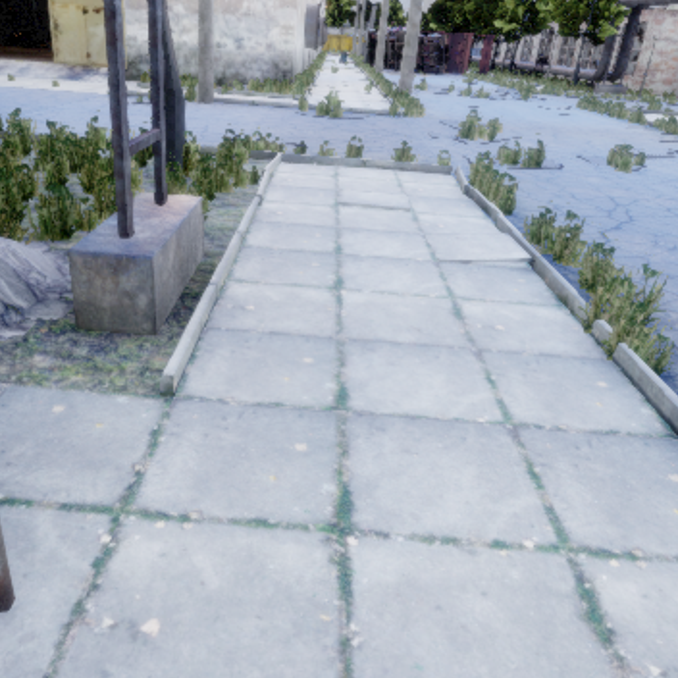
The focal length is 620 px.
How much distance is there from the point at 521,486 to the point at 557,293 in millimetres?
3012

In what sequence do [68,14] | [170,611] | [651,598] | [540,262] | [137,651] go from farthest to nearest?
[68,14] → [540,262] → [651,598] → [170,611] → [137,651]

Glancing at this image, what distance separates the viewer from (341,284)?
5580 mm

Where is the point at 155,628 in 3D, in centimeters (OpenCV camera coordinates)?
(-68, 106, 221)

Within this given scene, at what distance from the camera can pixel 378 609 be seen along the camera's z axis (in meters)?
2.41

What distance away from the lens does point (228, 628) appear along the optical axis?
225 cm

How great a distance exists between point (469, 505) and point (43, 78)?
959 inches

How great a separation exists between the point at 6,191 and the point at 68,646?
19.2 ft

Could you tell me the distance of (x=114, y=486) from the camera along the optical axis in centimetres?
287

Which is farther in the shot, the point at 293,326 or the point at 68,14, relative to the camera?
the point at 68,14

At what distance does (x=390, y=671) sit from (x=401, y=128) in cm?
1579

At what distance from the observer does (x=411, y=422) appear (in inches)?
143

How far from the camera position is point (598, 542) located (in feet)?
9.49

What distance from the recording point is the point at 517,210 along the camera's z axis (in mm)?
8786

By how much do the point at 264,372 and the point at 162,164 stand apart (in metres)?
2.24

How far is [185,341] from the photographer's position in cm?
396

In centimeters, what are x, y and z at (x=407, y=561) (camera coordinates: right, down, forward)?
(28, 95, 265)

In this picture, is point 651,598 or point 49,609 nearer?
point 49,609

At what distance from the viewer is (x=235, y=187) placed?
8639 millimetres

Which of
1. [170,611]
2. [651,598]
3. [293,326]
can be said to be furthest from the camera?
[293,326]

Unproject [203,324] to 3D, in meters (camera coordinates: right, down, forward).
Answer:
(-1.00, -0.11, 4.42)

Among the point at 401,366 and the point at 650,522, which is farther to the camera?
the point at 401,366

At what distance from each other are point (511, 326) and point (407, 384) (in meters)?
1.44
